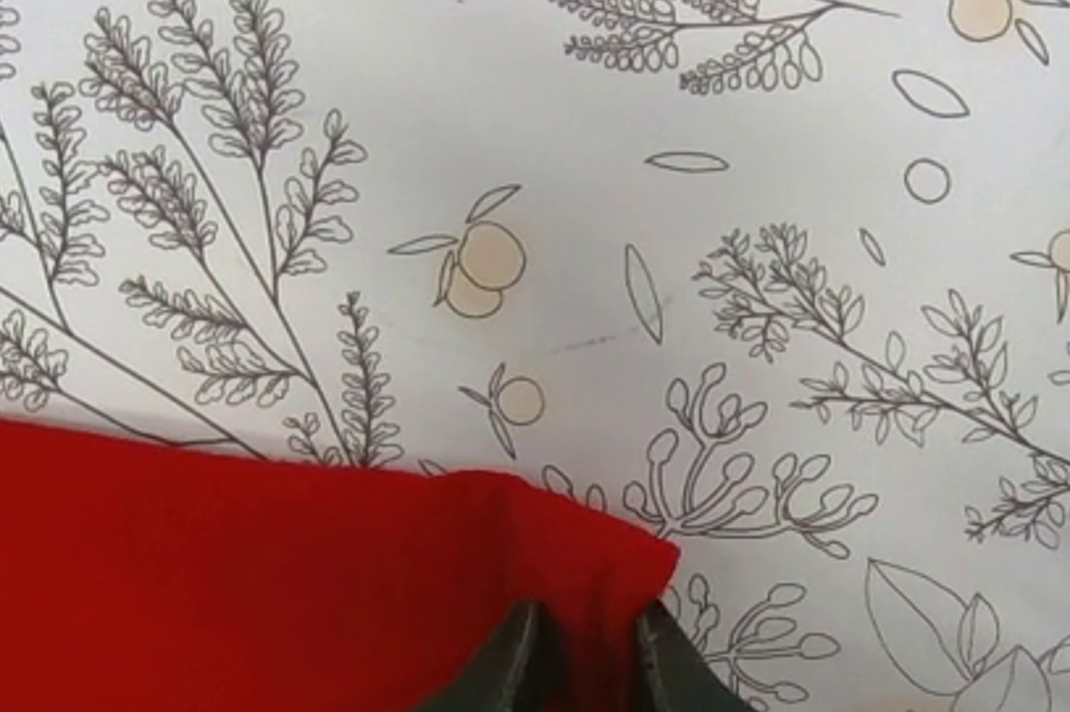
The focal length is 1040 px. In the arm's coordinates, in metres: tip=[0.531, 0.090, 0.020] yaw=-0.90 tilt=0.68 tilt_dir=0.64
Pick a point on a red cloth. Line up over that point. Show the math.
Red cloth: at (1, 605)
Going straight down, the gripper lands at: (585, 619)
Error right in the picture ≈ -0.084 m
Error up in the picture ≈ 0.002 m
Picture right, in the arm's axes = (cos(yaw), sin(yaw)) = (cos(-0.90), sin(-0.90)) = (0.622, -0.783)
Picture up, in the arm's axes = (-sin(yaw), cos(yaw)) = (0.783, 0.622)
Move = error right · picture right + error up · picture up = -0.084 · (0.622, -0.783) + 0.002 · (0.783, 0.622) = (-0.051, 0.067) m
Target = tip + move = (0.531, 0.090) + (-0.051, 0.067) = (0.480, 0.157) m
Distance to move = √((-0.051)² + 0.067²) = 0.084 m
Lined up before moving (within 0.02 m)? 0.084 ≥ 0.02, so no
